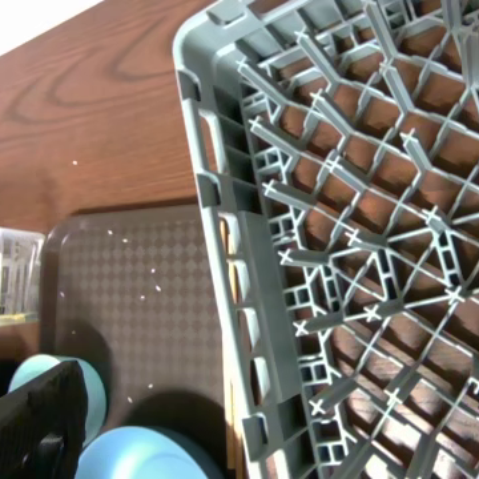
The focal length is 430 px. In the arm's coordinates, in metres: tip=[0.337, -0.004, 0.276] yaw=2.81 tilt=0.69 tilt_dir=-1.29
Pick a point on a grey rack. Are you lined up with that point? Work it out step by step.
Grey rack: pixel (310, 77)
Where the gripper would land if lowered vertically: (435, 319)
Gap right in the picture ≈ -0.103 m
Gap up in the picture ≈ 0.218 m
Picture right, in the arm's axes = (cos(yaw), sin(yaw)) = (cos(2.81), sin(2.81)) = (-0.946, 0.326)
Picture up, in the arm's axes = (-sin(yaw), cos(yaw)) = (-0.326, -0.946)
Move = gap right × picture right + gap up × picture up = -0.103 × (-0.946, 0.326) + 0.218 × (-0.326, -0.946) = (0.026, -0.240) m
Target = tip + move = (0.337, -0.004) + (0.026, -0.240) = (0.363, -0.244) m
Length of the move = √(0.026² + (-0.240)²) = 0.241 m
Lined up (within 0.02 m)? 0.241 ≥ 0.02, so no
